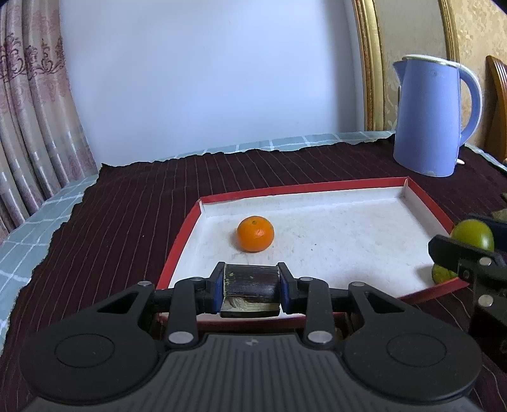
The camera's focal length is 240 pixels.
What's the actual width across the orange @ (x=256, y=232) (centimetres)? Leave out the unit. 4
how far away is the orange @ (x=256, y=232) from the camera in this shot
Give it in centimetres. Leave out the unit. 25
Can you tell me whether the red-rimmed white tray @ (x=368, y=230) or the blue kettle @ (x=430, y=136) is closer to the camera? red-rimmed white tray
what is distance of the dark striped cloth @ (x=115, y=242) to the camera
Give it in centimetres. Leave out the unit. 32
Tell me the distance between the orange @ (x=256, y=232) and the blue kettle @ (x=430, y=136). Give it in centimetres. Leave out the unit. 37
